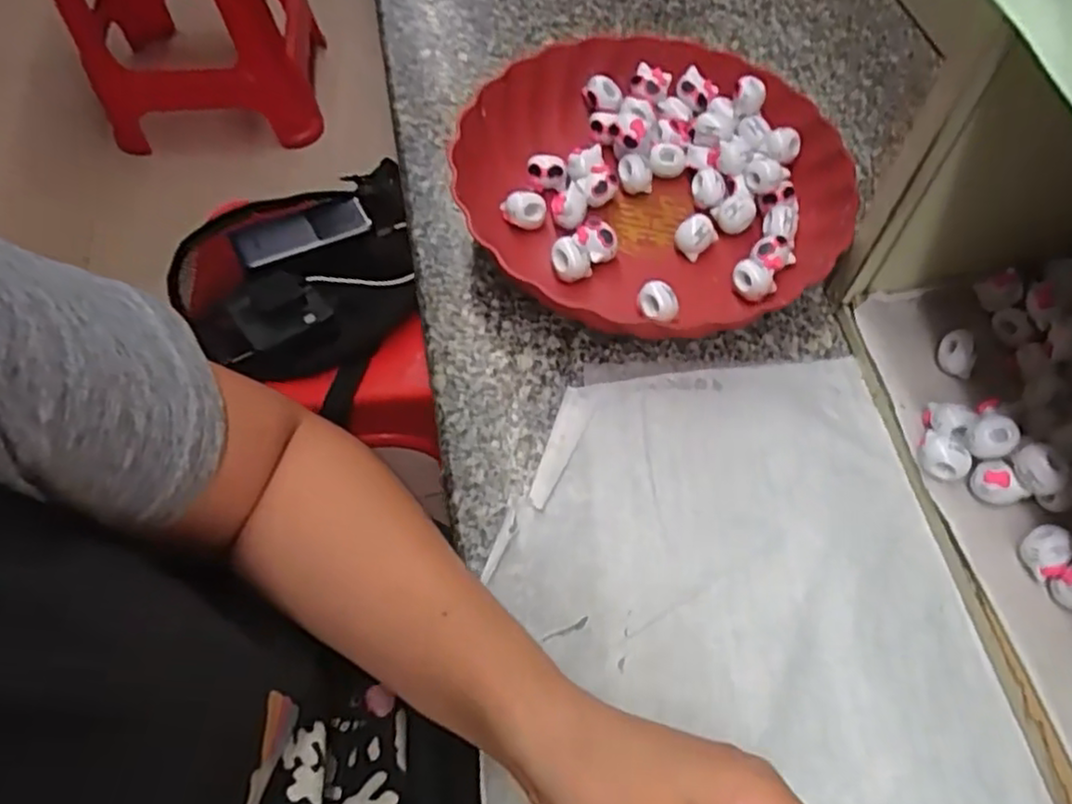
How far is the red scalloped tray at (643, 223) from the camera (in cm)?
44.1
